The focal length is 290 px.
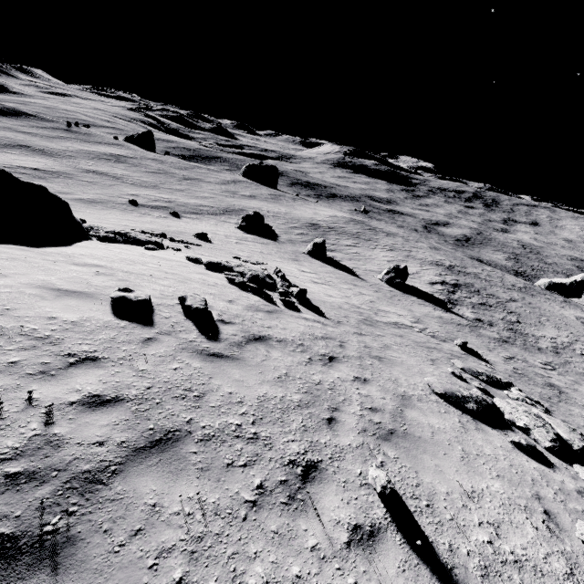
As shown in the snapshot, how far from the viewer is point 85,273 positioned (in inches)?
337

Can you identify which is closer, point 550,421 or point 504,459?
point 504,459

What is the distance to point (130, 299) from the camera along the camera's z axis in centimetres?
713

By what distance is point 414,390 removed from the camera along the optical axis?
8453 mm

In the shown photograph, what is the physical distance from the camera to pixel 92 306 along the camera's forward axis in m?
6.74

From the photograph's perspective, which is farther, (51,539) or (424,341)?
(424,341)

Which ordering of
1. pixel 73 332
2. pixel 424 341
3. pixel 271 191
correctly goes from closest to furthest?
pixel 73 332 → pixel 424 341 → pixel 271 191

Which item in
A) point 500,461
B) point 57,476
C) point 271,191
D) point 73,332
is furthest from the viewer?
point 271,191

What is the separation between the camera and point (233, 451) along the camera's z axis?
14.2 ft

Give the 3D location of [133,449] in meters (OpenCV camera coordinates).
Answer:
(-2.06, 2.05, 3.80)

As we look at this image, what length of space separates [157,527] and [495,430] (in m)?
8.36

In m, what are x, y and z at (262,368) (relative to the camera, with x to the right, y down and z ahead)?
(-0.68, 1.74, 6.67)

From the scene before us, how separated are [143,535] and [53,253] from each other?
9854 mm

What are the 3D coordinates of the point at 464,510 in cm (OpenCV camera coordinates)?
(280, 356, 475)

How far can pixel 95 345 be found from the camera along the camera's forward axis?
17.9 feet

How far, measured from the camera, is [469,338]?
65.8 ft

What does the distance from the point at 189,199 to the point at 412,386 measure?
49.6 m

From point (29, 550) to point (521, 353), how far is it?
25.8 m

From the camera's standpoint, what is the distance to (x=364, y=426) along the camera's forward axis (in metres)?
5.94

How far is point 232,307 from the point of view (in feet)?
31.8

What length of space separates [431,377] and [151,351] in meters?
8.84

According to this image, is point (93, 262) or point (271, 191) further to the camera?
point (271, 191)

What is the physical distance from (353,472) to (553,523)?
3698mm
